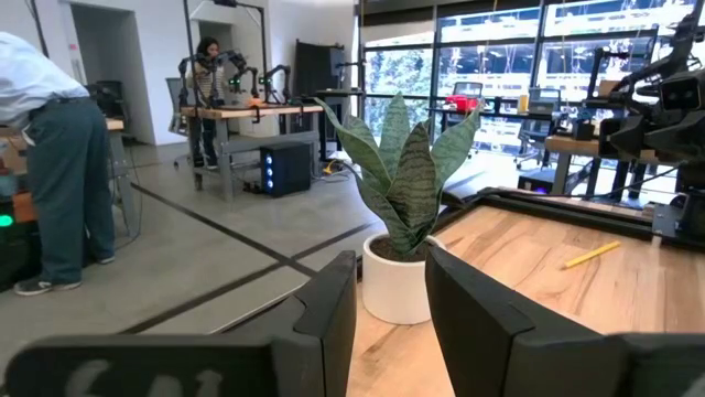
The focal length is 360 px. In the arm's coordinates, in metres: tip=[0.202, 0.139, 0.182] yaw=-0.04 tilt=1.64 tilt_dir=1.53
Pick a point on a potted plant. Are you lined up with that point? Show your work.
Potted plant: pixel (408, 169)
Going straight down, the gripper lands: below the image
Gap right in the image: about 0.037 m
Gap up in the image: about 0.220 m
Image right, in the arm's axes = (cos(yaw), sin(yaw)) = (cos(-0.04), sin(-0.04)) = (0.999, -0.040)
Image up, in the arm's axes = (-sin(yaw), cos(yaw)) = (0.040, 0.999)
Move = gap right * image right + gap up * image up = 0.037 * (0.999, -0.040) + 0.220 * (0.040, 0.999) = (0.046, 0.218) m
New position = tip + move = (0.202, 0.139) + (0.046, 0.218) = (0.248, 0.357) m
Distance to move = sqrt(0.046^2 + 0.218^2) = 0.223 m
Lined up (within 0.02 m)? 0.223 >= 0.02, so no
